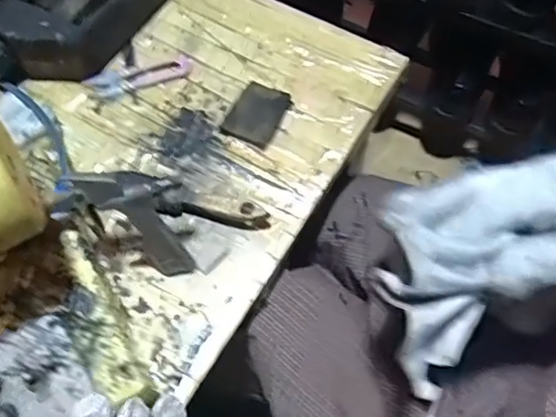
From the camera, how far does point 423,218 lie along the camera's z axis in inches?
13.96

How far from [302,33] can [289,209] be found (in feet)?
0.625

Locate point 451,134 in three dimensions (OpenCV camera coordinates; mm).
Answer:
(320, -137, 1084)

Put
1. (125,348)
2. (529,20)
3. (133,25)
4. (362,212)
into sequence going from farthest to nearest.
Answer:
1. (529,20)
2. (133,25)
3. (362,212)
4. (125,348)

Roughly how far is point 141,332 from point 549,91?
0.698 metres

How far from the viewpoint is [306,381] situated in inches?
17.96

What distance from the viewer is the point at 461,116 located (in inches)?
37.48

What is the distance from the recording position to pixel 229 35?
0.573m

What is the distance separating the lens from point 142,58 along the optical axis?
22.27 inches

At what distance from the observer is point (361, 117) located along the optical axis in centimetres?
52.9

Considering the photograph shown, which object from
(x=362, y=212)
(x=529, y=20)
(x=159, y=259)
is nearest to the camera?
(x=159, y=259)

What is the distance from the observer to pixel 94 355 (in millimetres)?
391

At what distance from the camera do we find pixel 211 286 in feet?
1.538

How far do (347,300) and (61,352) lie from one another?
0.771 feet

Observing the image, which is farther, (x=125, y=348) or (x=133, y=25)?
(x=133, y=25)

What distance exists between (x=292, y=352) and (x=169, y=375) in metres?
0.098

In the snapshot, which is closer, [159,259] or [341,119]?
[159,259]

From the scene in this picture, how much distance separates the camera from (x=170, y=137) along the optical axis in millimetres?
526

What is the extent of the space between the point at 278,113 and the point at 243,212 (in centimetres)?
11.1

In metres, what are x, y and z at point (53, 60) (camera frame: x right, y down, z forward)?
(-0.210, -0.138, 0.523)

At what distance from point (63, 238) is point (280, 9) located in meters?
0.324

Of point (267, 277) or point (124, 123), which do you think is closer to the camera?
point (267, 277)

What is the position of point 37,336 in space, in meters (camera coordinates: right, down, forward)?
(-0.156, 0.083, 0.372)
